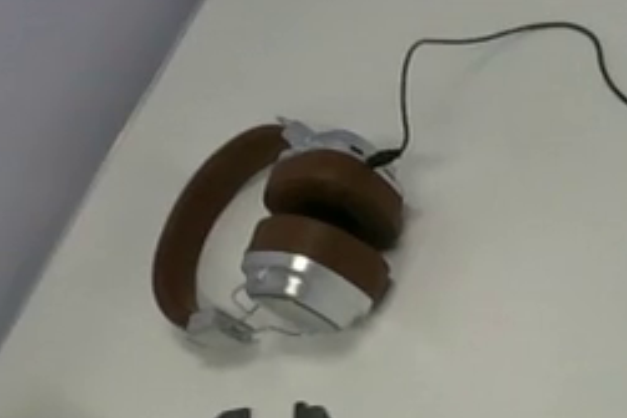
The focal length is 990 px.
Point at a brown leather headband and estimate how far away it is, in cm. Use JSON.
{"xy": [195, 222], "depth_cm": 68.3}
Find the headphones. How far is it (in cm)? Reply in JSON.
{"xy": [317, 267], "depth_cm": 51.9}
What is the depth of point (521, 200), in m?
0.528
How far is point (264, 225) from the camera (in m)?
0.546
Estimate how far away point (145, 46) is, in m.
0.900
